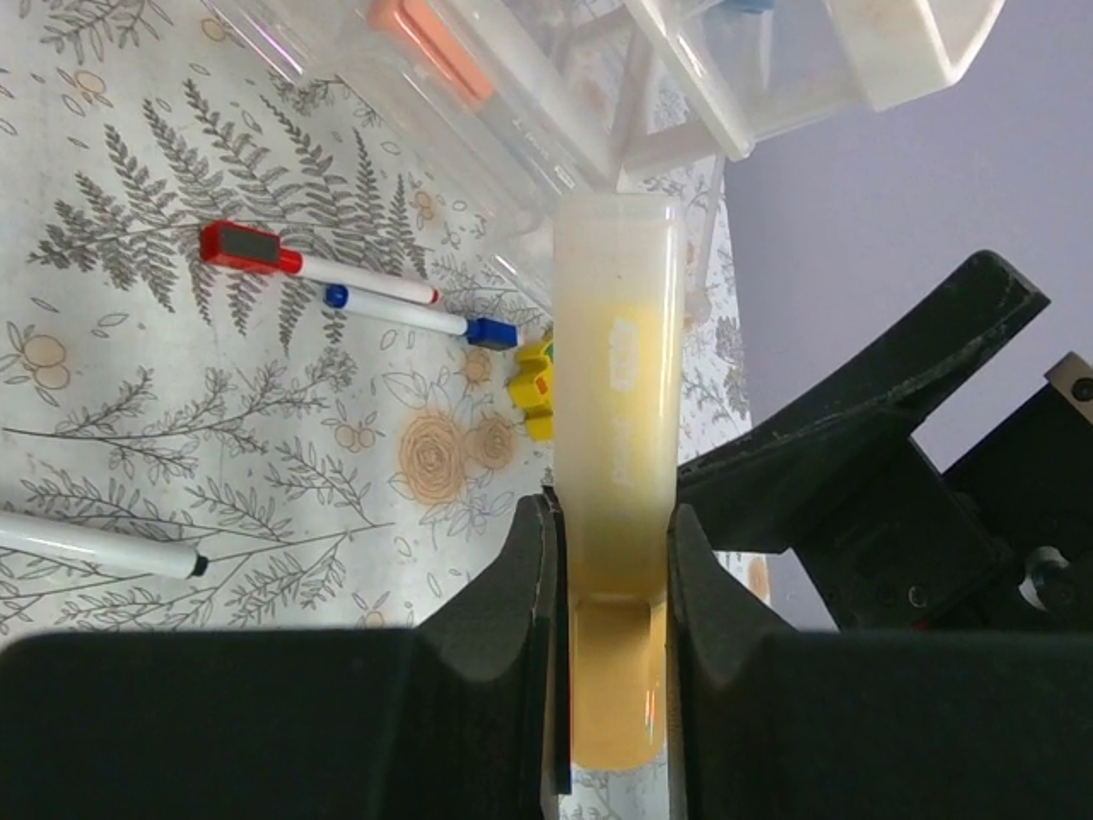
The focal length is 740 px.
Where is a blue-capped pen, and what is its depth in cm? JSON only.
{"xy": [415, 313], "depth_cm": 33.1}
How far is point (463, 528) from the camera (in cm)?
34.8
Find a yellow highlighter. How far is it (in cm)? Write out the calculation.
Location: (617, 393)
Edge pixels: (608, 769), (619, 195)
Apparent span = √((619 - 608)² + (769 - 195)²) = 574 px
Actual span ≈ 11.1 cm
Depth = focal length × actual span / apparent span = 740 × 11.1 / 574 = 14.3 cm
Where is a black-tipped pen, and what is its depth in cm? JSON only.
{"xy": [58, 538], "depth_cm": 20.5}
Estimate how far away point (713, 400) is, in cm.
59.5
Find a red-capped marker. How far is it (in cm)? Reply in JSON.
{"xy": [270, 253], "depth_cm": 26.8}
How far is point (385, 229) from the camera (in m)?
0.331
